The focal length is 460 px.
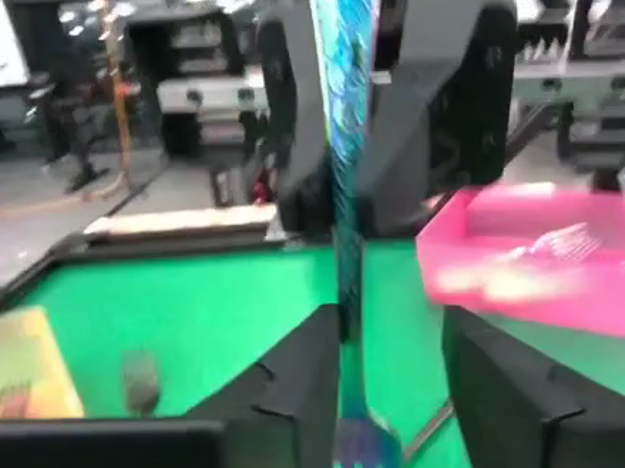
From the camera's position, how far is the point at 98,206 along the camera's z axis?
360.4 centimetres

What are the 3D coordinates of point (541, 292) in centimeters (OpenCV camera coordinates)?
(20.0, 5.1, 38.5)

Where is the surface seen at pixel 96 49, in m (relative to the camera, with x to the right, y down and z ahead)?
(-1.766, -1.518, 3.959)

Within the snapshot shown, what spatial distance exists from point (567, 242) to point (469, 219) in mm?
118

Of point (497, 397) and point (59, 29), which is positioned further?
point (59, 29)

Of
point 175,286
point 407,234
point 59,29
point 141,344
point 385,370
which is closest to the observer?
point 385,370

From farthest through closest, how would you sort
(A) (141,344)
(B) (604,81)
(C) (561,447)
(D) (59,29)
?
(D) (59,29)
(A) (141,344)
(B) (604,81)
(C) (561,447)

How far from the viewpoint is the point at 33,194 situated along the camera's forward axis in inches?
159.84

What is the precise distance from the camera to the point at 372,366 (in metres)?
0.371

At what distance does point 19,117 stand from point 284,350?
555.0 centimetres

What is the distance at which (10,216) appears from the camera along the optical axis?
3.631 m

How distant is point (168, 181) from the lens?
4.007 meters

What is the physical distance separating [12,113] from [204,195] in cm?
255.2

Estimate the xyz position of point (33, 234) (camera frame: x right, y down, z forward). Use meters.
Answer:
(-1.863, 0.003, 3.236)

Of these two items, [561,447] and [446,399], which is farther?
[446,399]

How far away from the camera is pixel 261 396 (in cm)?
6.4

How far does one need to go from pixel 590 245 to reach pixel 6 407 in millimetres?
573

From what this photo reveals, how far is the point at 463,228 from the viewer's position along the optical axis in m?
0.557

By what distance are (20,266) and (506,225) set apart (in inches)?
114.84

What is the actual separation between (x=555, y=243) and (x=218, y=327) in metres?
0.380

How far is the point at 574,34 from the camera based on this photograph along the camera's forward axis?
0.139 m

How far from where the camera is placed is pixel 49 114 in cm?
406.0
